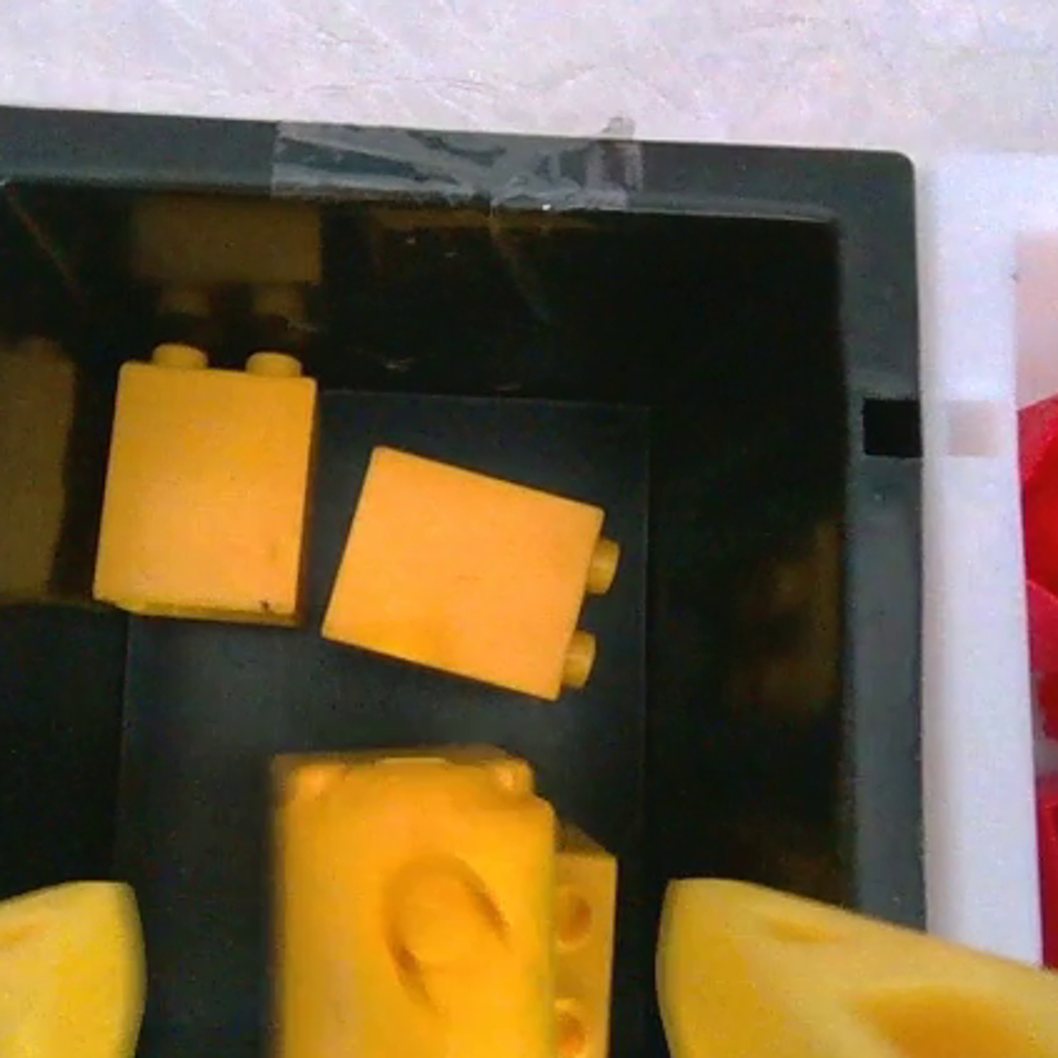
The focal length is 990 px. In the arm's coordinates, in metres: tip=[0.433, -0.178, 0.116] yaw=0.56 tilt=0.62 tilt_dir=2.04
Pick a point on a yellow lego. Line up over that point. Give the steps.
Yellow lego: pixel (208, 478)
Spot straight below the gripper: (366, 833)
Gap right in the picture ~ -0.026 m
Gap up in the picture ~ 0.058 m
Picture right, in the arm's axes = (cos(yaw), sin(yaw)) = (cos(0.56), sin(0.56)) = (0.847, 0.531)
Picture up, in the arm's axes = (-sin(yaw), cos(yaw)) = (-0.531, 0.847)
Move = gap right * picture right + gap up * picture up = -0.026 * (0.847, 0.531) + 0.058 * (-0.531, 0.847) = (-0.053, 0.035) m
New position = tip + move = (0.433, -0.178) + (-0.053, 0.035) = (0.380, -0.143) m
Distance to move = sqrt((-0.053)**2 + 0.035**2) = 0.064 m
Lined up before moving (within 0.02 m)? 0.064 >= 0.02, so no
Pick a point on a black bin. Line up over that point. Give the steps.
Black bin: pixel (664, 333)
Spot straight below the gripper: (366, 833)
Gap right in the picture ~ 0.044 m
Gap up in the picture ~ 0.078 m
Picture right, in the arm's axes = (cos(yaw), sin(yaw)) = (cos(0.56), sin(0.56)) = (0.847, 0.531)
Picture up, in the arm's axes = (-sin(yaw), cos(yaw)) = (-0.531, 0.847)
Move = gap right * picture right + gap up * picture up = 0.044 * (0.847, 0.531) + 0.078 * (-0.531, 0.847) = (-0.004, 0.089) m
New position = tip + move = (0.433, -0.178) + (-0.004, 0.089) = (0.429, -0.089) m
Distance to move = sqrt((-0.004)**2 + 0.089**2) = 0.089 m
Lined up before moving (within 0.02 m)? 0.089 >= 0.02, so no
